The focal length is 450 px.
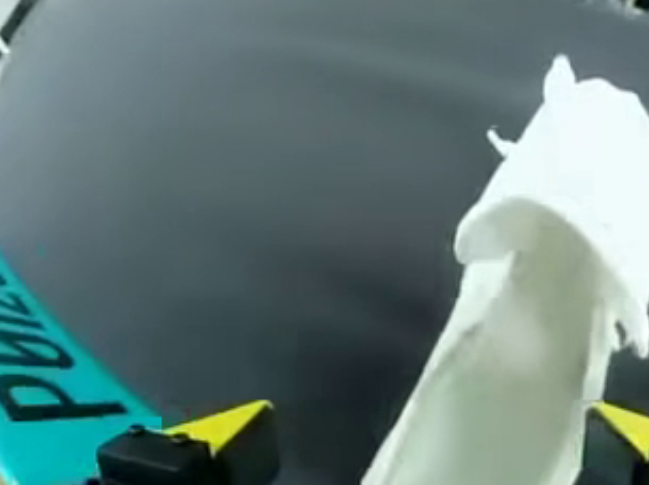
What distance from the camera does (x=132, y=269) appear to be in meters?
0.34

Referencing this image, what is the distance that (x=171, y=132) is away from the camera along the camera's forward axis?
0.36 metres

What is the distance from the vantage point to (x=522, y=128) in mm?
265

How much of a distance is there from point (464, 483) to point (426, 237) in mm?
150

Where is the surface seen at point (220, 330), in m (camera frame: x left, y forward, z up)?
(0.073, 0.299, -0.059)

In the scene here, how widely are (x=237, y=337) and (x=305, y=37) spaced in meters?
0.23

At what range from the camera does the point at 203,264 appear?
31.5 centimetres

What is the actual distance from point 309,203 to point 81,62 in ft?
1.20

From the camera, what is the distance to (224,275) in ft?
1.01

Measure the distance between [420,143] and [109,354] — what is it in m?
0.29

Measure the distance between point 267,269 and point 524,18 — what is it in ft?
0.86

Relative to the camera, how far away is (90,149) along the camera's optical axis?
1.286 feet

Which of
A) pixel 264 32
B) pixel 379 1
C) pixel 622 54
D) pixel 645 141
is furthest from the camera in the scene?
pixel 264 32

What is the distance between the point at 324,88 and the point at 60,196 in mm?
283

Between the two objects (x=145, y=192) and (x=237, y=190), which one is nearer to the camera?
(x=237, y=190)

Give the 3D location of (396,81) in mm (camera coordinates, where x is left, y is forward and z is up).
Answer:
(-48, 302, 114)

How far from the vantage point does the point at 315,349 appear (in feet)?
0.90

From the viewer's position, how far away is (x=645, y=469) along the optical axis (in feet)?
0.21

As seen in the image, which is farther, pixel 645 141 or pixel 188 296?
pixel 188 296

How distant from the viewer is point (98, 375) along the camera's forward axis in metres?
0.31

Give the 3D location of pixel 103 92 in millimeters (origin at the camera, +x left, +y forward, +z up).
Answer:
(238, 409, 149)

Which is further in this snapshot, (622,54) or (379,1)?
(379,1)

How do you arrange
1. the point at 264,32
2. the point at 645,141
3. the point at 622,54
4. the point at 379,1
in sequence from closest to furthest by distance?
the point at 645,141 → the point at 622,54 → the point at 379,1 → the point at 264,32
